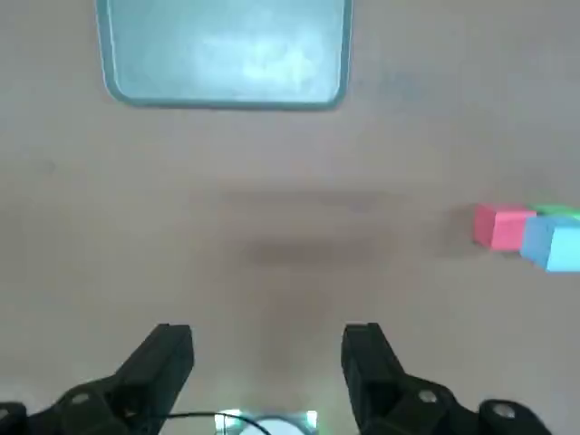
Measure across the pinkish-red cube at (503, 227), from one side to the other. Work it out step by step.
Actual span ≈ 7.0 cm
Edges: (503, 250), (505, 205)
Span in the image = √((505 − 503)² + (250 − 205)²) = 45 px
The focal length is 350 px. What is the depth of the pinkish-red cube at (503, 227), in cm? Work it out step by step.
Distance from the camera = focal length × actual span / span in the image = 350 × 7.0 / 45 = 54.4 cm
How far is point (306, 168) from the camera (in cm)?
54.5
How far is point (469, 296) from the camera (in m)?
0.607
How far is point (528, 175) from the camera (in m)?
0.550
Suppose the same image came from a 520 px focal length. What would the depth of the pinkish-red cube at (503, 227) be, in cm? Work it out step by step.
Distance from the camera = focal length × actual span / span in the image = 520 × 7.0 / 45 = 80.9 cm
